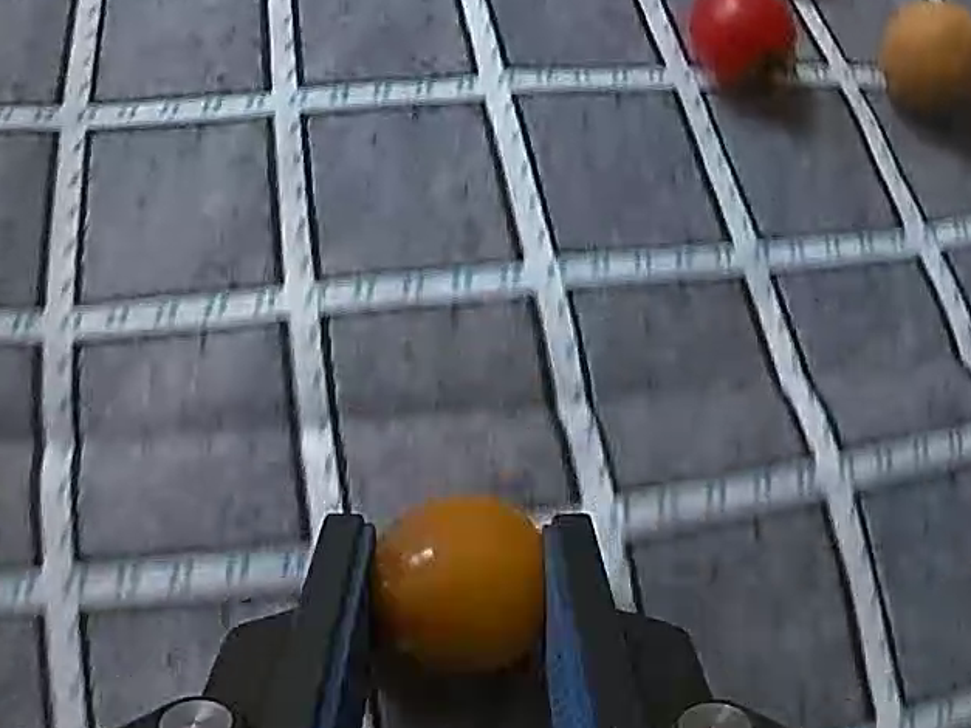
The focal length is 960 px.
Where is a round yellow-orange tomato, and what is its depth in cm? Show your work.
Position in the image: (456, 578)
Endpoints: (459, 494), (459, 676)
Span in the image = 676 − 494 = 182 px
Actual span ≈ 2.3 cm
Distance from the camera = focal length × actual span / span in the image = 960 × 2.3 / 182 = 12.1 cm
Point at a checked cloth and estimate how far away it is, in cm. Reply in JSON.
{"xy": [169, 230], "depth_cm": 15.4}
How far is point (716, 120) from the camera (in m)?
0.180
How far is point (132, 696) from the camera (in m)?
0.117
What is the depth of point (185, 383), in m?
0.140
